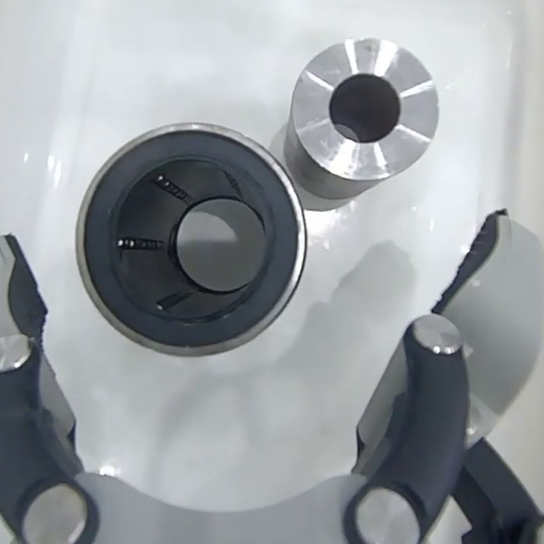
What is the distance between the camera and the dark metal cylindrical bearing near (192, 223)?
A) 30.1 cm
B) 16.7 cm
B) 16.7 cm
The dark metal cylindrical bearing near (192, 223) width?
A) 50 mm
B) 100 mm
A) 50 mm
